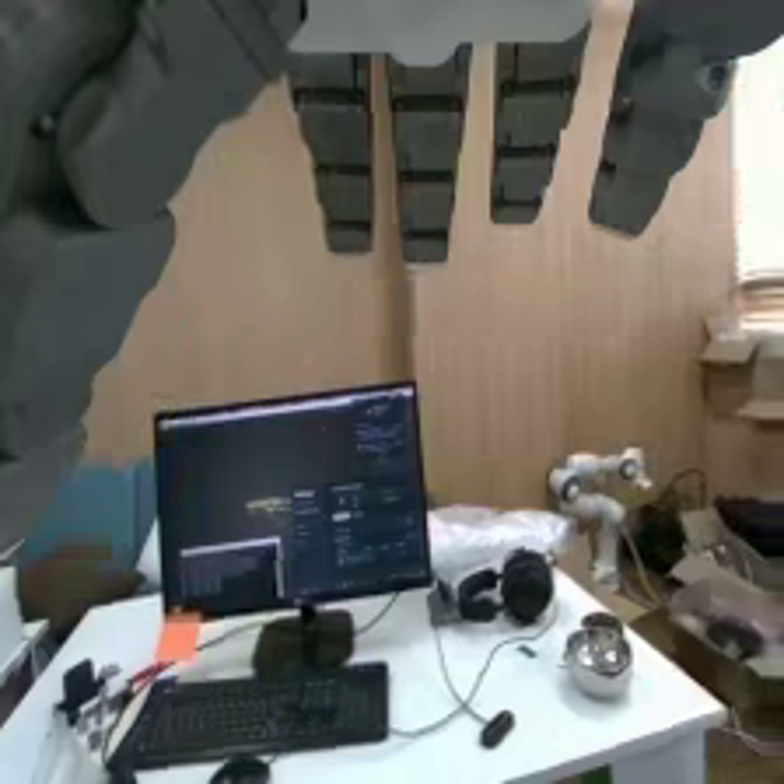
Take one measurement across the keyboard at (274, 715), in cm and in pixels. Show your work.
True size ≈ 42.9 cm
Edges: (131, 728), (386, 705)
Size in the image = sqrt((386 - 131)^2 + (728 - 705)^2) = 256 px
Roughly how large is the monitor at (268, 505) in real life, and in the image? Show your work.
True size ≈ 52.8 cm
Edges: (162, 519), (422, 486)
Size in the image = sqrt((422 - 162)^2 + (519 - 486)^2) = 262 px
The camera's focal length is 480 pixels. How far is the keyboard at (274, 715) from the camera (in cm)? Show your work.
Depth = focal length * true size / size in the image = 480 * 42.9 / 256 = 80.4 cm
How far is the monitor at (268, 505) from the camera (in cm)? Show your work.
Depth = focal length * true size / size in the image = 480 * 52.8 / 262 = 96.7 cm
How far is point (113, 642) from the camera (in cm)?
108.2
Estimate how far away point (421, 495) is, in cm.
100.4
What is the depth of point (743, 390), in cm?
292.8
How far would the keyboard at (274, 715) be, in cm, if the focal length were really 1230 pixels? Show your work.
Depth = focal length * true size / size in the image = 1230 * 42.9 / 256 = 206.1 cm
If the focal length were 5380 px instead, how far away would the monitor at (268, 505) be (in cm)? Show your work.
Depth = focal length * true size / size in the image = 5380 * 52.8 / 262 = 1084.2 cm
